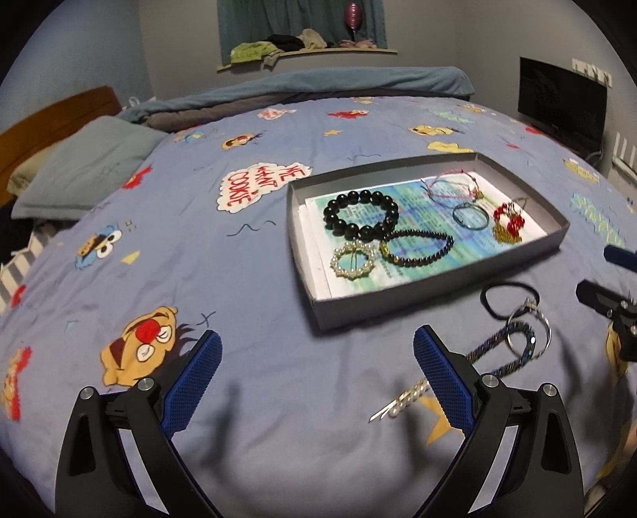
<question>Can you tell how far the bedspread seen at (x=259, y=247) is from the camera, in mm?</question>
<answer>251</answer>
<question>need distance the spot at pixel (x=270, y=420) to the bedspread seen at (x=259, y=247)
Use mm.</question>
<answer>171</answer>
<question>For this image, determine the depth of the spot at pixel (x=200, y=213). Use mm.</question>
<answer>317</answer>
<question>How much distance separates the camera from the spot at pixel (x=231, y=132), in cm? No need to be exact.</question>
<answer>65</answer>
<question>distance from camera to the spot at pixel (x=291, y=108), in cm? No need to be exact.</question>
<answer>81</answer>
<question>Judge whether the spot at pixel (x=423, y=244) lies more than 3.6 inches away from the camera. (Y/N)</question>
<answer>Y</answer>
